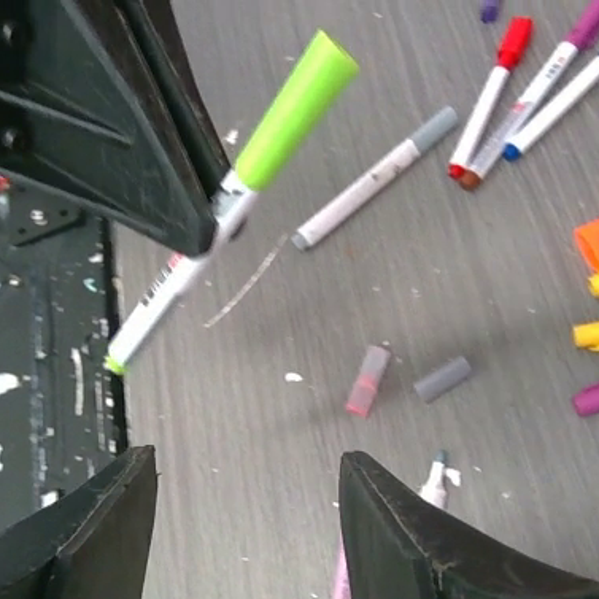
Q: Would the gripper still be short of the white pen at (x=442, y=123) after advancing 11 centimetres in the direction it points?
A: yep
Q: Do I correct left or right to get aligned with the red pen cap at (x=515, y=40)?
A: right
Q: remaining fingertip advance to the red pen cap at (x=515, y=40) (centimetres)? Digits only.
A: 31
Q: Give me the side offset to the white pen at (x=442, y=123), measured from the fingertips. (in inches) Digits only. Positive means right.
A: 4
